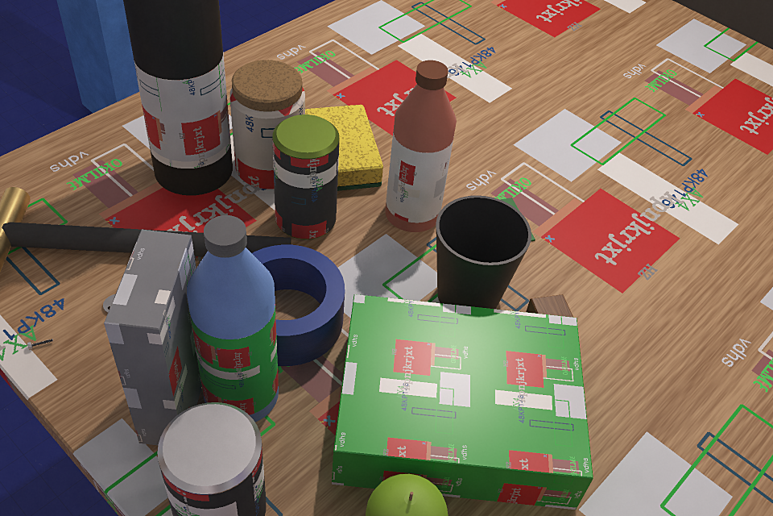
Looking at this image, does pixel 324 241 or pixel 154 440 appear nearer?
pixel 154 440

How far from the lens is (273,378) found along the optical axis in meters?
0.713

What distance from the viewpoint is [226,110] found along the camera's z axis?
87.8cm

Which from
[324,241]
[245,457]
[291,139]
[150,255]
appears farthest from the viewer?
[324,241]

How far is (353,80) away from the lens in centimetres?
107.9

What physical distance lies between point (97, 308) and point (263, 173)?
0.228 m

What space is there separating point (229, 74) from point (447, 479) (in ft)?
2.050

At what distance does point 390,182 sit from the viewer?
0.877 m

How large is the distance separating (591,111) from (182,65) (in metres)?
0.541

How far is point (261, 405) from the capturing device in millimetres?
720

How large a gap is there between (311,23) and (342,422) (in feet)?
2.209

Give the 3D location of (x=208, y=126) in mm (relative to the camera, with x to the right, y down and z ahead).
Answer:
(-184, -136, 857)

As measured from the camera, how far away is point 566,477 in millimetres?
660

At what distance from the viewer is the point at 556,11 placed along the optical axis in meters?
1.229

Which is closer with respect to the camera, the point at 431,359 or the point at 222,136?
the point at 431,359

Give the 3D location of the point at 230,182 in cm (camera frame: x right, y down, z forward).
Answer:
(-17.6, -8.5, 93.4)

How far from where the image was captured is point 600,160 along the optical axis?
1.009 m

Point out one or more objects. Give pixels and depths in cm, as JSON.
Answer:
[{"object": "bottle", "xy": [420, 151], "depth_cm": 81.8}, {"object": "can", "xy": [305, 176], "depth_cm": 81.1}]
